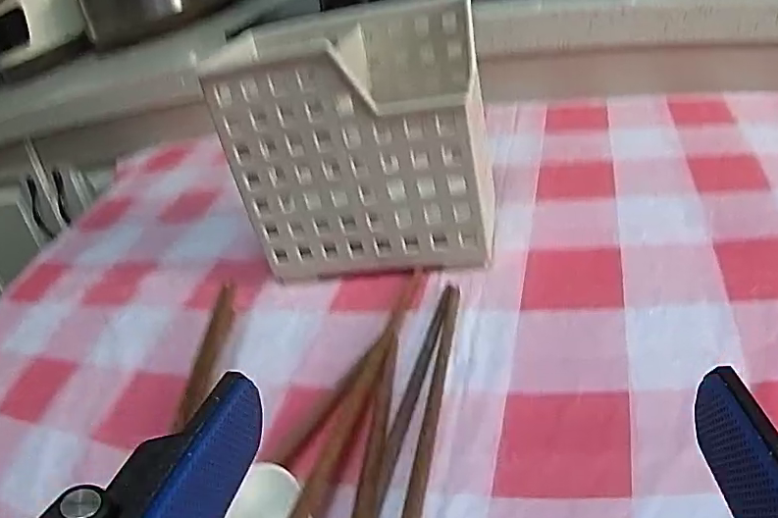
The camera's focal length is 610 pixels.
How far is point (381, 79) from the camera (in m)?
0.379
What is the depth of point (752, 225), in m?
0.357
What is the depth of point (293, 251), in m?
0.362
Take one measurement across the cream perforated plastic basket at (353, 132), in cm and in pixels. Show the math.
Actual span ~ 16.3 cm
Edges: (333, 15), (364, 271)
Span in pixels = sqrt((364 - 333)**2 + (271 - 15)**2) = 258 px
